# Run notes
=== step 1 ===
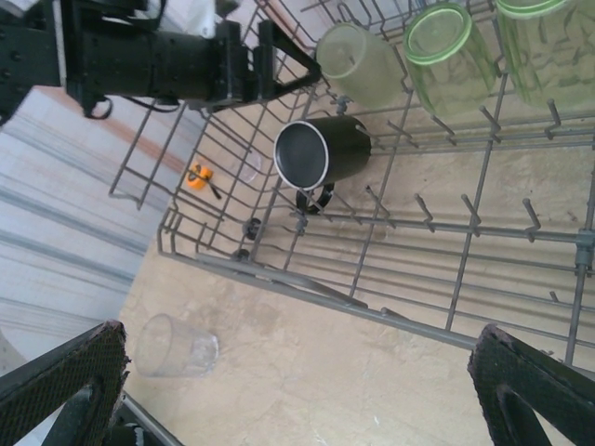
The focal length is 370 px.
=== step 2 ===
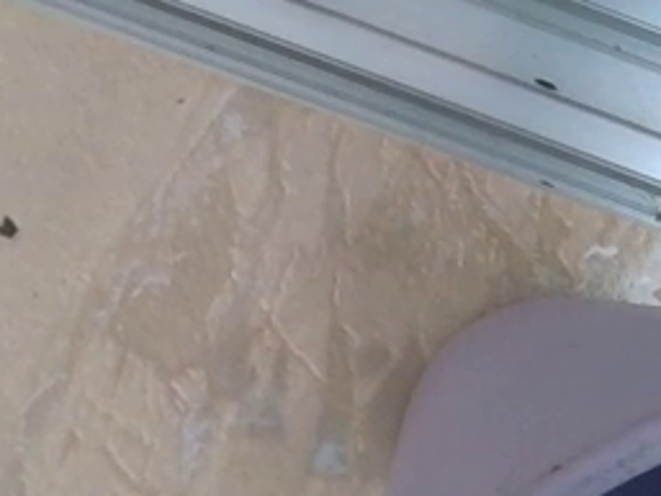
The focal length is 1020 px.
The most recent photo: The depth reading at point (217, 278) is 200 millimetres.
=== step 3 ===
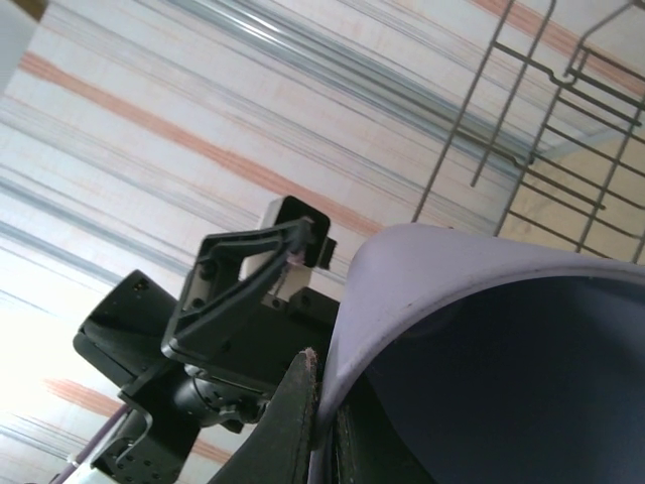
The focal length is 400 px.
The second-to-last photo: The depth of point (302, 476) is 198 millimetres.
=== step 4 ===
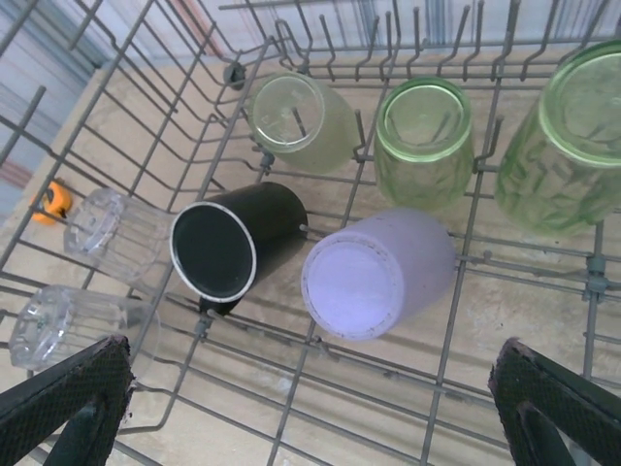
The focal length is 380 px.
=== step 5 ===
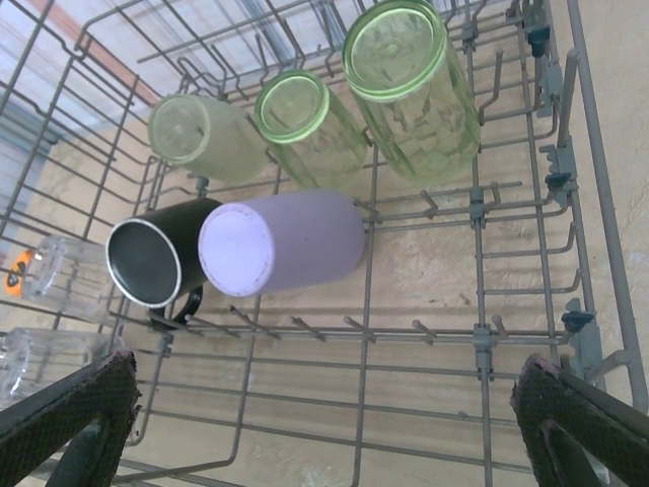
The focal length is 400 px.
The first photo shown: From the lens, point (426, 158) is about 454 millimetres away.
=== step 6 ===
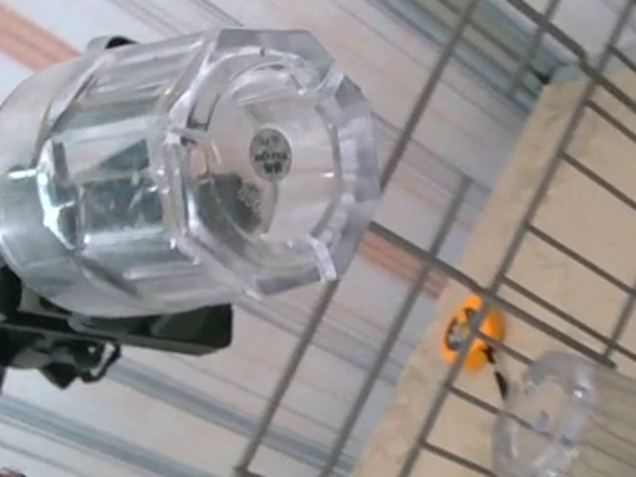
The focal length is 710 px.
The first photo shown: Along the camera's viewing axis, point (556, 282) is 318 millimetres out.
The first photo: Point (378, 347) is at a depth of 393 millimetres.
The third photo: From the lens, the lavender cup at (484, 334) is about 155 millimetres away.
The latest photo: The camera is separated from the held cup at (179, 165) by 158 millimetres.
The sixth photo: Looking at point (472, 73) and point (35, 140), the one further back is point (472, 73).
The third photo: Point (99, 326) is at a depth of 268 millimetres.
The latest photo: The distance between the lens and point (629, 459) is 286 millimetres.
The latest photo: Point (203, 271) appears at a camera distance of 168 millimetres.
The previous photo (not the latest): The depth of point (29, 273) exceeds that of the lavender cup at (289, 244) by 130 millimetres.
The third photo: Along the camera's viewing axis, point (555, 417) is 123 millimetres out.
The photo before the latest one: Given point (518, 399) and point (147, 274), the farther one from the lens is point (147, 274).
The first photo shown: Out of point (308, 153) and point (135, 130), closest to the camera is point (308, 153).
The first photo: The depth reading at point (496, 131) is 406 millimetres.
